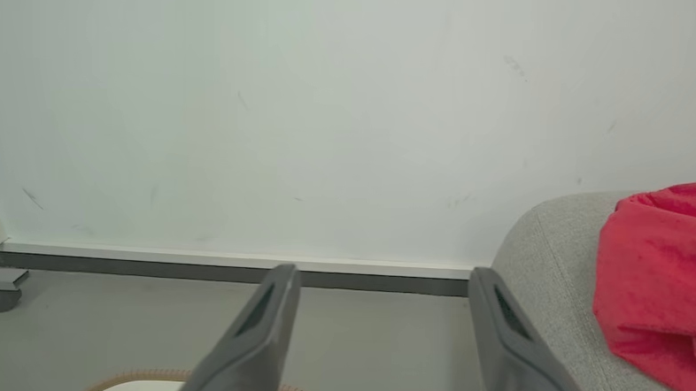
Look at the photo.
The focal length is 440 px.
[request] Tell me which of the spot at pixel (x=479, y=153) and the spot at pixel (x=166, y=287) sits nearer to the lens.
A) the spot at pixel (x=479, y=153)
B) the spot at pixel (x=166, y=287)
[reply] A)
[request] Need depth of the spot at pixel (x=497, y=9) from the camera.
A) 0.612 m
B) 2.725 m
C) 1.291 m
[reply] A)
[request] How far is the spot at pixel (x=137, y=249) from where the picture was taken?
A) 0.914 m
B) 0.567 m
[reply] A)
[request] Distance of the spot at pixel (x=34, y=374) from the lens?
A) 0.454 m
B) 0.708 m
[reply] B)
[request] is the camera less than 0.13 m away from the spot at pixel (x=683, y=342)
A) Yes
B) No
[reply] B)
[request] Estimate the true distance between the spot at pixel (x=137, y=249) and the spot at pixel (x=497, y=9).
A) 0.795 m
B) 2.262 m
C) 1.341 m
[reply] A)
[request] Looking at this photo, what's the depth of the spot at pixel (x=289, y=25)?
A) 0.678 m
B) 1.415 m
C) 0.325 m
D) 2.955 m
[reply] A)
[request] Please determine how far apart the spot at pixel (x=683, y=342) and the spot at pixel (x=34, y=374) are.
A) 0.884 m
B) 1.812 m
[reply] A)
